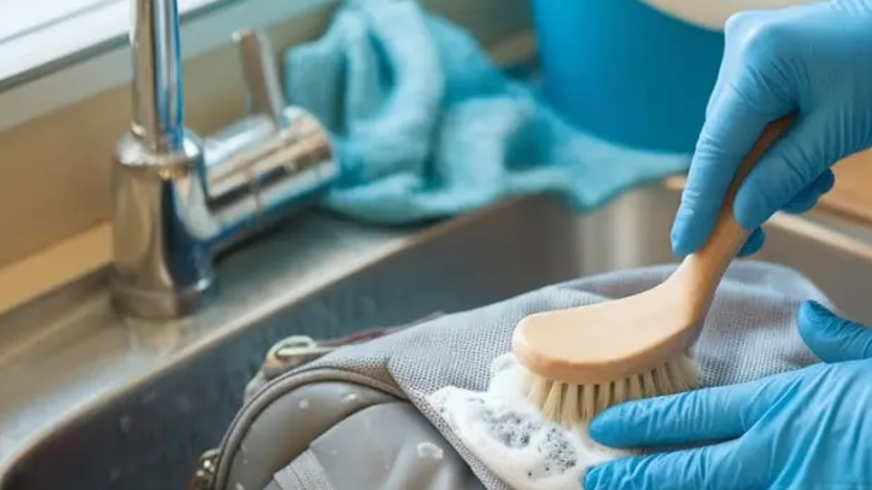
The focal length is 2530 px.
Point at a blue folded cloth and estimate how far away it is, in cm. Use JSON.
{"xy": [440, 120], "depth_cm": 128.6}
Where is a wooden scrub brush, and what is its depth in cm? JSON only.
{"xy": [634, 327], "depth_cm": 97.6}
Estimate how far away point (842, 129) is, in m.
1.039
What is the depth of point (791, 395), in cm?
96.5
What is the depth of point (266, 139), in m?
1.194
